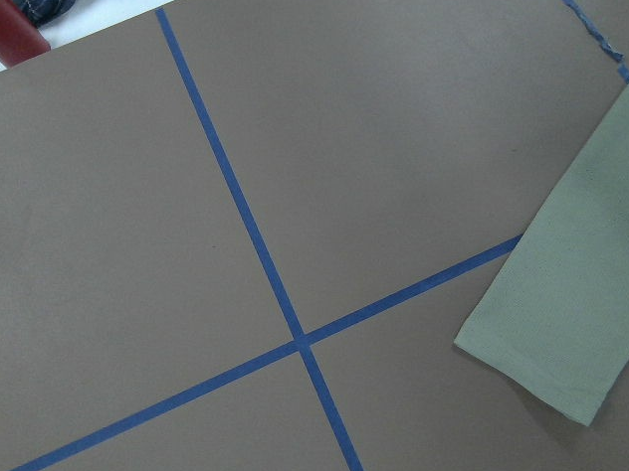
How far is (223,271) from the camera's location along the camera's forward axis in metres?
0.42

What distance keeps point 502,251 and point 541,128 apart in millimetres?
132

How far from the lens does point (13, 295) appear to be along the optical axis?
42.6cm

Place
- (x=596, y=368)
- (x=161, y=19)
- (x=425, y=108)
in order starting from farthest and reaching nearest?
(x=161, y=19) → (x=425, y=108) → (x=596, y=368)

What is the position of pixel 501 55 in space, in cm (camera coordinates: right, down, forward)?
(18.9, -18.3, 47.0)

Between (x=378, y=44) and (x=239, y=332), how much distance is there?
12.70 inches

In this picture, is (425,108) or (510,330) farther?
(425,108)

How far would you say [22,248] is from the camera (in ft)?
1.44

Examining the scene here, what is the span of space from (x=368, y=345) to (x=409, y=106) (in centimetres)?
23.6

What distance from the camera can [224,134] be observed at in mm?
462

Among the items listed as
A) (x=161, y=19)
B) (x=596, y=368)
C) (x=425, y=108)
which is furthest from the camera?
(x=161, y=19)

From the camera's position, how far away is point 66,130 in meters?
0.47

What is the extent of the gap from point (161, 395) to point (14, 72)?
1.257 feet

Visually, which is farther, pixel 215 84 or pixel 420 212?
pixel 215 84

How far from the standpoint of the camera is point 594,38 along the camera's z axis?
470mm

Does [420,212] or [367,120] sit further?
[367,120]

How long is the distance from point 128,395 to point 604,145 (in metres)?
0.49

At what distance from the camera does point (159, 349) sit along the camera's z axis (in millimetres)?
405

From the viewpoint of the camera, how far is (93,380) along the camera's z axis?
400 millimetres

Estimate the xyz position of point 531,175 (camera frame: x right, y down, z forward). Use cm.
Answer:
(20.3, -5.6, 43.1)

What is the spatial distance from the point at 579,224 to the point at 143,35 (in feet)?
1.57

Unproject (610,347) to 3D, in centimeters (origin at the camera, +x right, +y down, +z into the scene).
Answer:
(24.7, 9.3, 38.3)

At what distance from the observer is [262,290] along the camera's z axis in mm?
414
